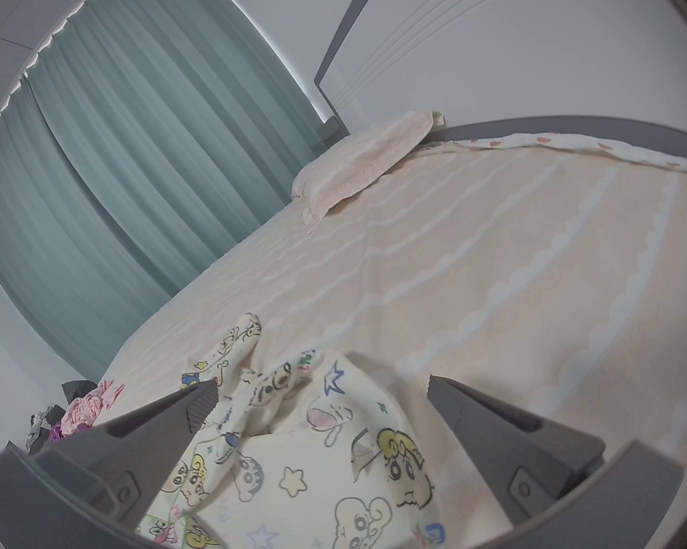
### Is the gap between the camera and the spot at (400,335) smaller than 30 cm? Write 1 for yes and 0 for no.
1

### How far back from the lens is the spot at (232,200)?
Around 126.6 cm.

### Compute the depth of the spot at (159,428) in camera coordinates.
Around 4.5 cm.

### ok so the spot at (186,142) and the spot at (507,268), which one is further away from the camera in this shot
The spot at (186,142).

### Tell me the distance from the camera to the spot at (257,117).
Around 113.5 cm.

### Guess how far the spot at (231,186) is from the lens.
Around 123.3 cm.

### What distance separates the spot at (231,186) from the spot at (159,428)?
Around 147.3 cm.

